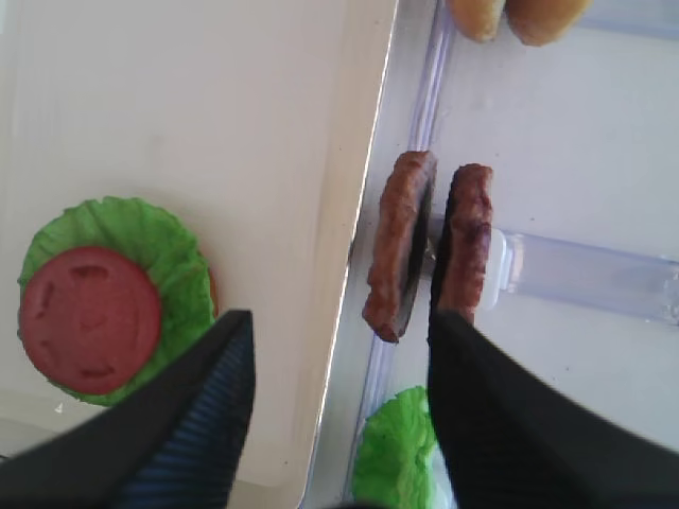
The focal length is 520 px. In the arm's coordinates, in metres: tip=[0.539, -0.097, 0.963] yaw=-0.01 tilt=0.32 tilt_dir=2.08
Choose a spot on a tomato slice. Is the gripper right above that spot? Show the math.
Tomato slice: at (90, 304)
Where the gripper would land: (374, 278)
Error right in the picture ≈ -0.164 m
Error up in the picture ≈ -0.031 m
Picture right, in the arm's axes = (cos(yaw), sin(yaw)) = (cos(-0.01), sin(-0.01)) = (1.000, -0.010)
Picture up, in the arm's axes = (-sin(yaw), cos(yaw)) = (0.010, 1.000)
Move = error right × picture right + error up × picture up = -0.164 × (1.000, -0.010) + (-0.031) × (0.010, 1.000) = (-0.164, -0.029) m
New position = tip + move = (0.539, -0.097) + (-0.164, -0.029) = (0.375, -0.126) m
Distance to move = √((-0.164)² + (-0.029)²) = 0.167 m
Lined up (within 0.02 m)? 0.167 ≥ 0.02, so no
